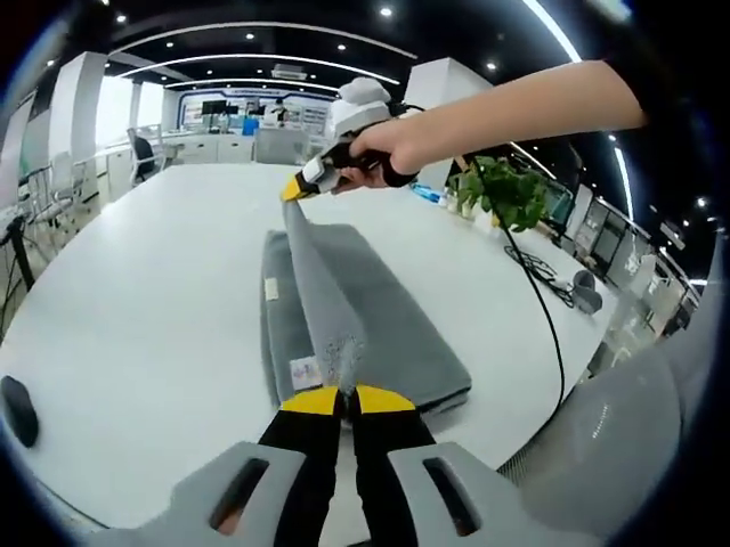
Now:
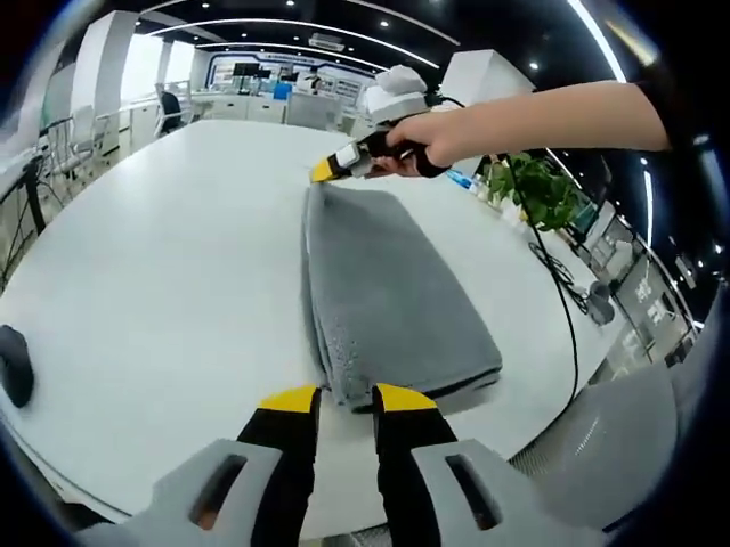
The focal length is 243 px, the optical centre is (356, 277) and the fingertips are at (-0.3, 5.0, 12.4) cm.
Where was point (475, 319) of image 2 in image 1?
[437, 342]
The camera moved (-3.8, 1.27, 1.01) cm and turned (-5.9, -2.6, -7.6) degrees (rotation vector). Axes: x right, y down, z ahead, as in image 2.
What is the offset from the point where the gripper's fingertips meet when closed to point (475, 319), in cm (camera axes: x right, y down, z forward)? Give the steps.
In image 1: (437, 342)
Lens distortion: too large to triangulate
Depth by eye: about 24.9 cm
Right of the camera: about 13.5 cm
Down from the camera: about 4.7 cm
From the fingertips = (right, down, depth) - fingertips = (13.5, 4.7, 24.9) - (-0.3, 5.0, 12.4) = (13.8, -0.3, 12.5) cm
Between the fingers? no
